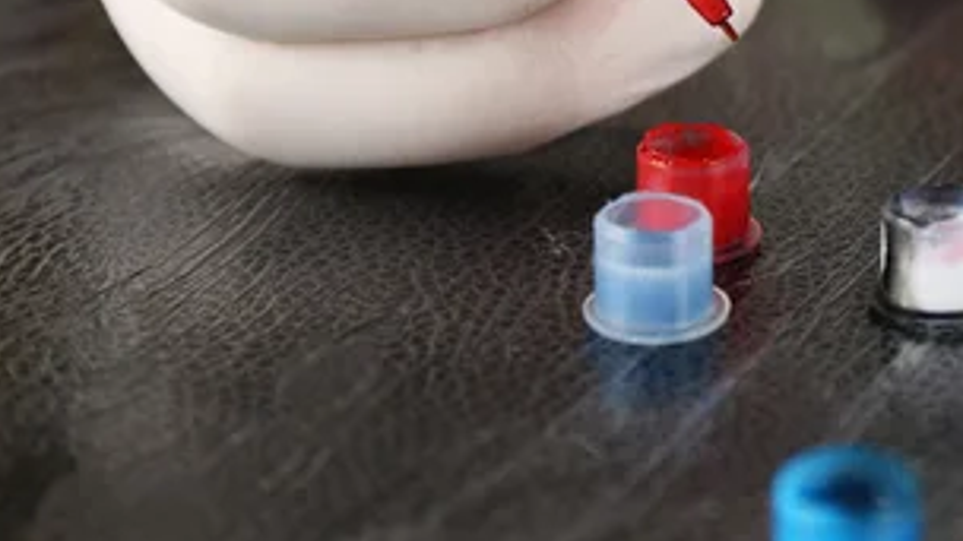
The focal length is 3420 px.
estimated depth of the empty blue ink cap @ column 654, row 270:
12.1 inches
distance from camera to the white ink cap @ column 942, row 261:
12.2 inches
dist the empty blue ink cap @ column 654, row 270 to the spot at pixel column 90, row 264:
2.2 inches
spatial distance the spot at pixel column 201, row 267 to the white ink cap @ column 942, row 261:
2.8 inches
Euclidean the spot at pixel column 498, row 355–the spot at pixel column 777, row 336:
1.0 inches
